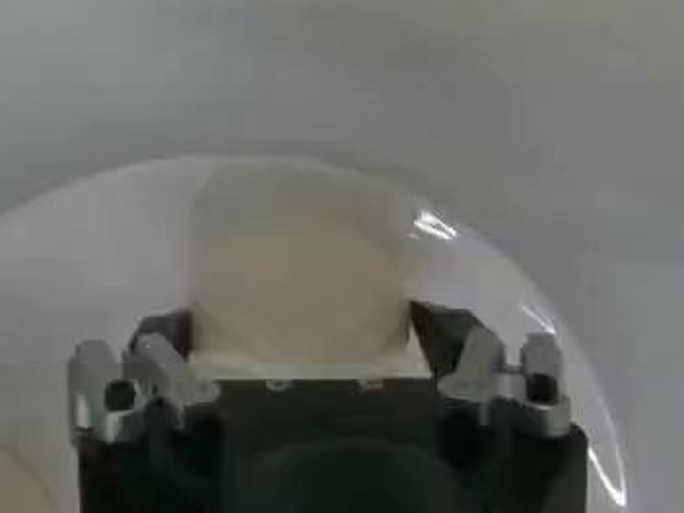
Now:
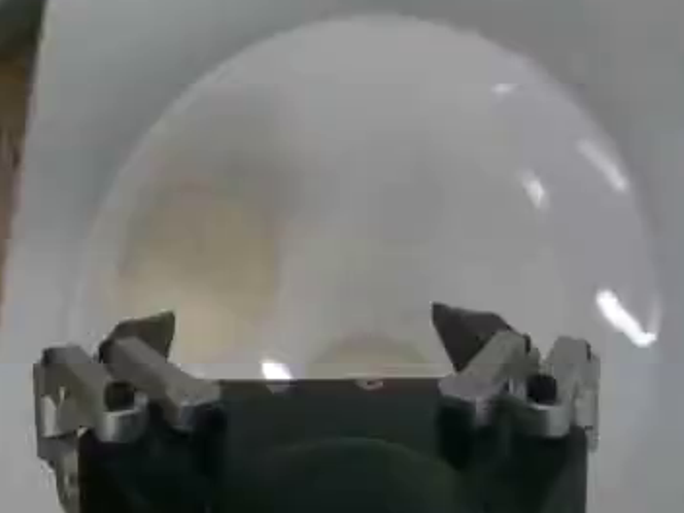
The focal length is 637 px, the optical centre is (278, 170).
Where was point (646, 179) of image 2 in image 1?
[613, 352]
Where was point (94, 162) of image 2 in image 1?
out of view
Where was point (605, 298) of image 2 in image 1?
out of view
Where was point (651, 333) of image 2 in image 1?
out of view
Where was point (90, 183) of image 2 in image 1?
out of view
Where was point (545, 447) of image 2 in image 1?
on the gripper
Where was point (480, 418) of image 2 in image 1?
on the gripper
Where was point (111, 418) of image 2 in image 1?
on the gripper
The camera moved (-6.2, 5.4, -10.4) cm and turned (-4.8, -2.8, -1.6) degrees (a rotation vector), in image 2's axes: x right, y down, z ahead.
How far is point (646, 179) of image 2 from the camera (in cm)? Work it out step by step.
Match in image 1: (613, 352)
Lens distortion: small
Without the rotation = (613, 352) rotated by (4.8, 2.8, 1.6) degrees = (642, 309)
Parallax in y = 309 − 179 = 130 px
Pixels from centre = 309 − 170 = 139 px
Depth = (focal length × move down − pixels from centre × move ahead) / parallax = (637 × 5.4 − 139 × (-10.4)) / 130 = (3439.8 − (-1445.6)) / 130 = 4885.4 / 130 = 37.6 cm
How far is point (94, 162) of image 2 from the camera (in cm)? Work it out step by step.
Match in image 1: out of view, so can't triangulate
Depth ≈ 32.6 cm
